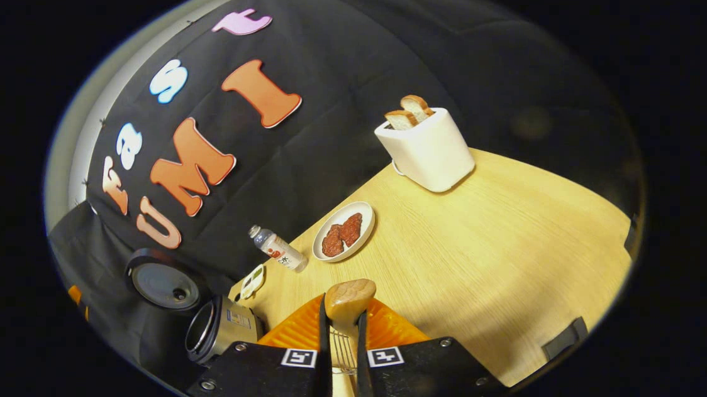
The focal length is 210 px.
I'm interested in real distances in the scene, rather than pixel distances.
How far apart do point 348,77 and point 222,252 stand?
973mm

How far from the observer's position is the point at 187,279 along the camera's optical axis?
330mm

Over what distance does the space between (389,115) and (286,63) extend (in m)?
0.460

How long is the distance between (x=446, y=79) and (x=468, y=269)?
2.247 ft

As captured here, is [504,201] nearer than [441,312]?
No

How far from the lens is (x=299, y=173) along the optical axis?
68.7 centimetres

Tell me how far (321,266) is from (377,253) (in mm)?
174

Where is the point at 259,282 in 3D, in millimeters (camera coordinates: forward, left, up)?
(632, 347, -355)

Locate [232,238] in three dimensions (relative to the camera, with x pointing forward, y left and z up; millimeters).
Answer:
(738, 518, -192)

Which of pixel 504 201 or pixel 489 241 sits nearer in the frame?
pixel 489 241

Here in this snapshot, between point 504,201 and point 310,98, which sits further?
point 310,98

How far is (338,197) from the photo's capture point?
0.753 m

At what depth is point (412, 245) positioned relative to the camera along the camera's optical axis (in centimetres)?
35.7

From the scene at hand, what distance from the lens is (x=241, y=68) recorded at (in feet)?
1.556

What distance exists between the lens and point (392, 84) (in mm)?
601

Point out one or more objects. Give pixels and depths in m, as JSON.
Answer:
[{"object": "wooden spoon", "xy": [347, 296], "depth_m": 0.104}, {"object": "white toaster", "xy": [432, 151], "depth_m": 0.333}, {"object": "small bottle", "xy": [278, 248], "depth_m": 0.492}, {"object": "cooker", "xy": [221, 330], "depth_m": 0.236}]

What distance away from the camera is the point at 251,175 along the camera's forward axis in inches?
25.66

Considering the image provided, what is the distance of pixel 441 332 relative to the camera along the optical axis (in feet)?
0.602
